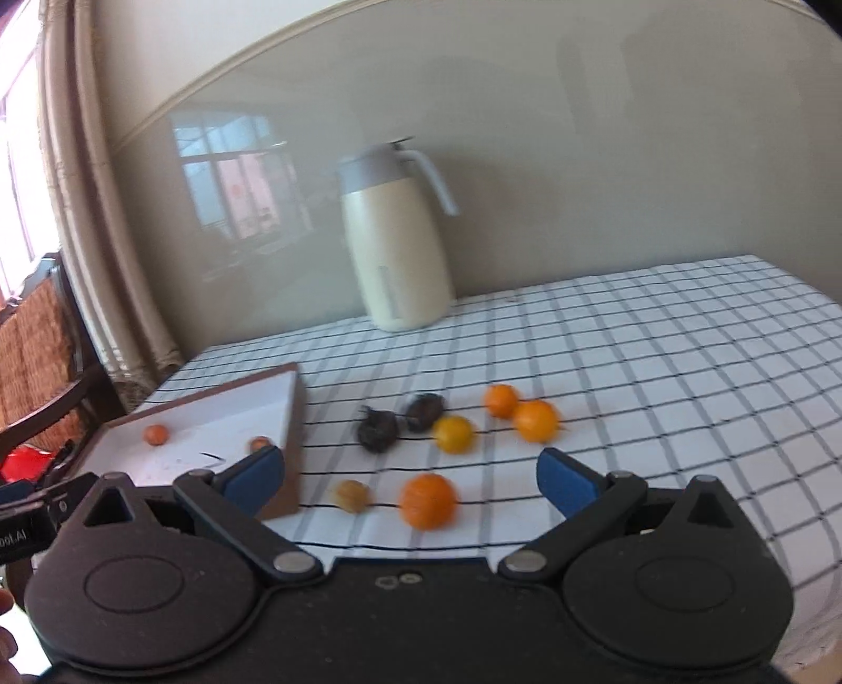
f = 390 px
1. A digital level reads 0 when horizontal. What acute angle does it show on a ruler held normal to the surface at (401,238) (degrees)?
6
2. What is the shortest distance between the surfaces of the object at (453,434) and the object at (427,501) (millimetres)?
53
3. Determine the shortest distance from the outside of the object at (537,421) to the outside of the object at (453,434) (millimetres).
33
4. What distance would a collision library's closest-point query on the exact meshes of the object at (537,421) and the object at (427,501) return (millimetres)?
77
